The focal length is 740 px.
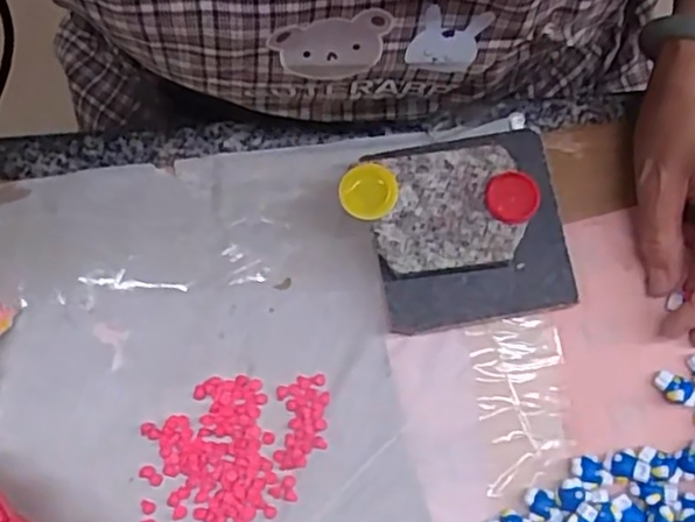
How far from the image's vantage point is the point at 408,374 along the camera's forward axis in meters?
0.391

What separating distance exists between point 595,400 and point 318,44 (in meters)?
0.234

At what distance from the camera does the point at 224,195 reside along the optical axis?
0.412 metres

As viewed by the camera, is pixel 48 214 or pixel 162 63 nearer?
pixel 162 63

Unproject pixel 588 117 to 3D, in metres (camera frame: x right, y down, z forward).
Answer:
(0.141, -0.085, 0.434)

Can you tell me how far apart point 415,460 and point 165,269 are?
0.552 ft

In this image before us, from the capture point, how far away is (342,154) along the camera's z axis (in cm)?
42.2

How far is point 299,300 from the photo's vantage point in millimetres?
400

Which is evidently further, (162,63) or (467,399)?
(467,399)

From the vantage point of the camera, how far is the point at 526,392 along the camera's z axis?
394 mm

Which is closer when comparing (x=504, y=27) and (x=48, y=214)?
(x=504, y=27)

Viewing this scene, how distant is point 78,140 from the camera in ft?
1.392

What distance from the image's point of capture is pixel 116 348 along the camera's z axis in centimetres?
39.2

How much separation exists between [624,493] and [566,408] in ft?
0.166

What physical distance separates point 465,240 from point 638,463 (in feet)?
0.478

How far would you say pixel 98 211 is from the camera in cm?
40.6

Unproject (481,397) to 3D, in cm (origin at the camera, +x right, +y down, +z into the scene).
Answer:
(7.1, 7.3, 39.4)

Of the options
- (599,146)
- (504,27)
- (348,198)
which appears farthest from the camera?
(599,146)

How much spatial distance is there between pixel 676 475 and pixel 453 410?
4.67 inches

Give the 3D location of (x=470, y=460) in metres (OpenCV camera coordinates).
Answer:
(0.064, 0.104, 0.384)

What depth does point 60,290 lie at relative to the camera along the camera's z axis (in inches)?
15.59

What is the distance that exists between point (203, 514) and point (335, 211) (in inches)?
6.85

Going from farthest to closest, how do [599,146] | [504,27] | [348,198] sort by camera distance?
[599,146] → [348,198] → [504,27]
